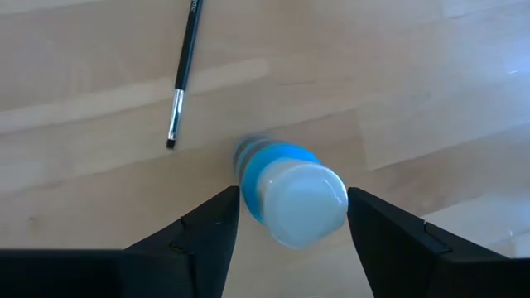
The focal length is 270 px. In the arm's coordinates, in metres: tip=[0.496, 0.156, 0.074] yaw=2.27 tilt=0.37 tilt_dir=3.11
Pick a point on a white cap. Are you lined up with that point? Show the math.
White cap: at (306, 203)
Spot straight below the gripper: (292, 198)
Offset right in the image ≈ -0.005 m (as if seen from straight overhead; perspective puts the point's pixel right of the landing spot)
Offset up in the image ≈ 0.006 m
Image right, in the arm's axes = (cos(yaw), sin(yaw)) = (cos(2.27), sin(2.27)) = (-0.644, 0.765)
Image up, in the arm's axes = (-sin(yaw), cos(yaw)) = (-0.765, -0.644)
Move = offset right × image right + offset up × image up = -0.005 × (-0.644, 0.765) + 0.006 × (-0.765, -0.644) = (-0.001, -0.008) m
New position = tip + move = (0.496, 0.156) + (-0.001, -0.008) = (0.495, 0.148) m
Distance to move = √((-0.001)² + (-0.008)²) = 0.008 m
Lined up (within 0.02 m)? 0.008 < 0.02, so yes
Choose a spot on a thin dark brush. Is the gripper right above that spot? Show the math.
Thin dark brush: at (184, 74)
Spot straight below the gripper: (292, 198)
Offset right in the image ≈ -0.044 m
Offset up in the image ≈ 0.061 m
Image right, in the arm's axes = (cos(yaw), sin(yaw)) = (cos(2.27), sin(2.27)) = (-0.644, 0.765)
Image up, in the arm's axes = (-sin(yaw), cos(yaw)) = (-0.765, -0.644)
Move = offset right × image right + offset up × image up = -0.044 × (-0.644, 0.765) + 0.061 × (-0.765, -0.644) = (-0.018, -0.073) m
New position = tip + move = (0.496, 0.156) + (-0.018, -0.073) = (0.478, 0.083) m
Distance to move = √((-0.018)² + (-0.073)²) = 0.075 m
Lined up (within 0.02 m)? 0.075 ≥ 0.02, so no
